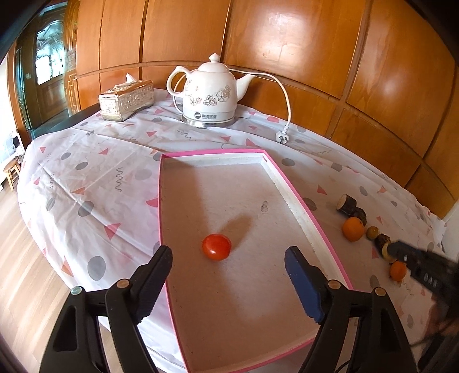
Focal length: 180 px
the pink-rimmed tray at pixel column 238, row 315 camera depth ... 6 inches
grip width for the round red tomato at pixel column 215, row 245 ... 1 inch
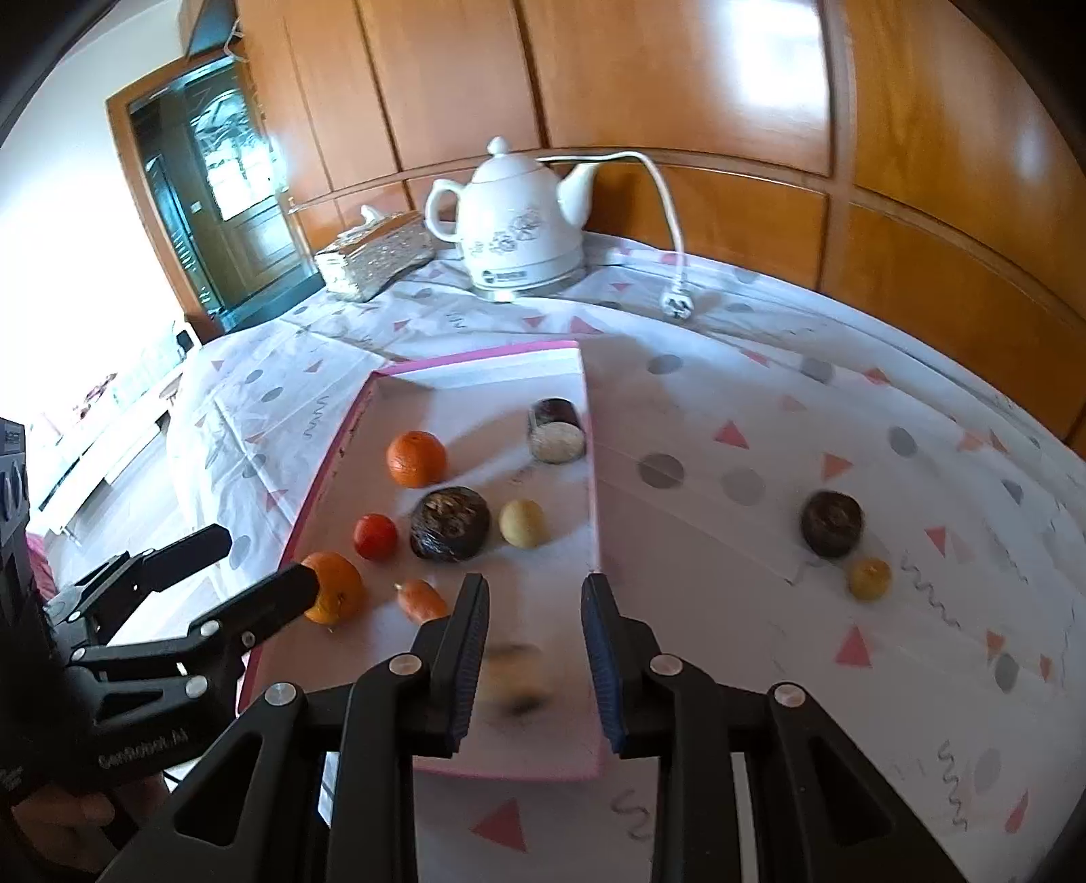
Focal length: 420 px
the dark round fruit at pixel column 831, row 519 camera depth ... 8 inches
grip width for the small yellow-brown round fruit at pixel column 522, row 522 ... 1 inch
